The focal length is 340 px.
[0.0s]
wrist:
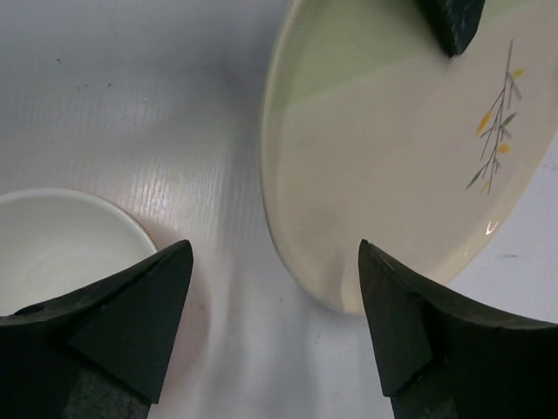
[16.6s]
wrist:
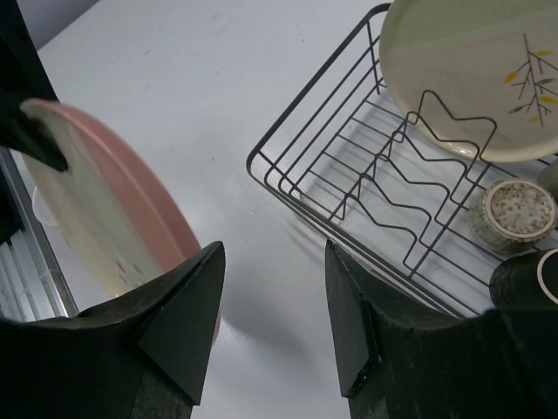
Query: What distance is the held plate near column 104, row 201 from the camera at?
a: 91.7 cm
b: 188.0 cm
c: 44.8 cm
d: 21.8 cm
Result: d
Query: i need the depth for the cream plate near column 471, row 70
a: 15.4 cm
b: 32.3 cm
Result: b
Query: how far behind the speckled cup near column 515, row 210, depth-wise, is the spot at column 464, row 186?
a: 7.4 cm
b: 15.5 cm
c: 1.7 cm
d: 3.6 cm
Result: a
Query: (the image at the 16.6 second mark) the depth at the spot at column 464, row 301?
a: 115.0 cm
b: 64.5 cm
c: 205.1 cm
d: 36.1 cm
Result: d
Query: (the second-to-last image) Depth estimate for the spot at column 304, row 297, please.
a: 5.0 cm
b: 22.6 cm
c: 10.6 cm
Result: b
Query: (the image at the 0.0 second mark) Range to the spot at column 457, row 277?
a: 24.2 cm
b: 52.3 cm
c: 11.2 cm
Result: a
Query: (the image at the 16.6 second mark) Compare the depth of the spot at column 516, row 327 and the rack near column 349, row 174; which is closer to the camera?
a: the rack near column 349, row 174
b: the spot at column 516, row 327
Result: b
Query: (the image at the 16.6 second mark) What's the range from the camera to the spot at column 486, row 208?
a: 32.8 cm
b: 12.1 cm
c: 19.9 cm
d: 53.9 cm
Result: a
